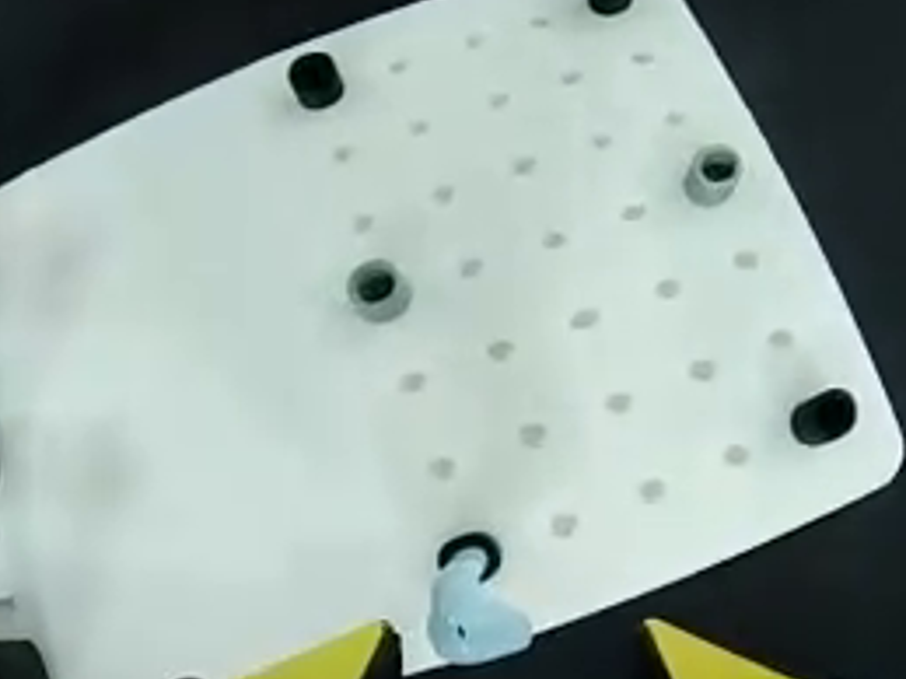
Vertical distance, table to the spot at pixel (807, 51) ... 0.0 centimetres
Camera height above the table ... 16.3 centimetres
